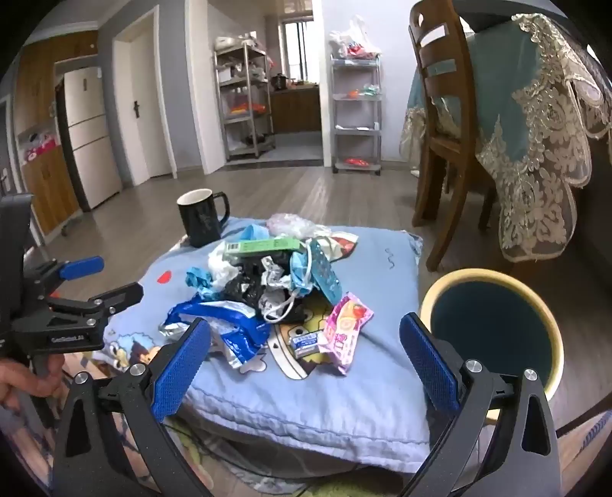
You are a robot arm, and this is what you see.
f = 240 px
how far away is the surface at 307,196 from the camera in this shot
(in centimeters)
130.0 cm
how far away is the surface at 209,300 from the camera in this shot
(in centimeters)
32.5 cm
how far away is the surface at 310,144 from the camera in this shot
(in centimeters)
259.3 cm
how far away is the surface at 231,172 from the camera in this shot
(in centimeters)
192.4 cm
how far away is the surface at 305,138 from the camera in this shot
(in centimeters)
296.6 cm
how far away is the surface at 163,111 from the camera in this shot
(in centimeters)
167.5 cm
